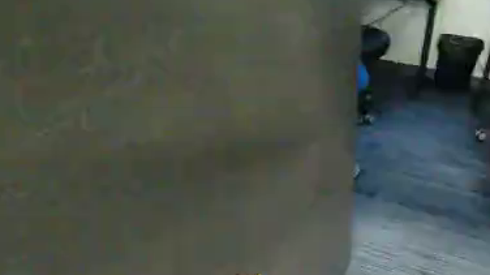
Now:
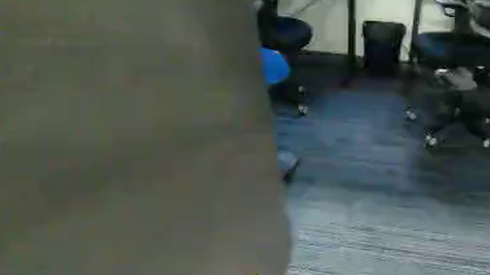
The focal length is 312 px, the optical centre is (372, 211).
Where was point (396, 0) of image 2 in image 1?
[478, 15]
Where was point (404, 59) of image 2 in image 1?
[477, 76]
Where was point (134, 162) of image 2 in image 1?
[230, 184]
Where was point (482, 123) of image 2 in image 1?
out of view
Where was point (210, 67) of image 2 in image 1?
[313, 78]
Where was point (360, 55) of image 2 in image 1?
[432, 68]
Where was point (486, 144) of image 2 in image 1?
out of view
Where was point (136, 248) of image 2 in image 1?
out of view
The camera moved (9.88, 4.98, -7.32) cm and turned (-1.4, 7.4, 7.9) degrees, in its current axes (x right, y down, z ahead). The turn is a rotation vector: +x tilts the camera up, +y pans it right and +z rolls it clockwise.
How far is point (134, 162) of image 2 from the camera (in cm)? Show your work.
Match in image 1: (230, 184)
Lens distortion: small
Without the rotation = (230, 184) rotated by (1.4, -7.4, -7.9) degrees = (175, 198)
Parallax in x = 175 − 134 = 41 px
Pixels from centre = 175 − 372 = -197 px
Depth = (focal length × move right − pixels from centre × move ahead) / parallax = (312 × 9.88 − (-197) × (-7.32)) / 41 = (3082.56 − 1442.04) / 41 = 1640.52 / 41 = 40.0 cm
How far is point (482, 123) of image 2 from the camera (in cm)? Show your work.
Match in image 1: out of view, so can't triangulate
Estimated depth ≈ 221.1 cm
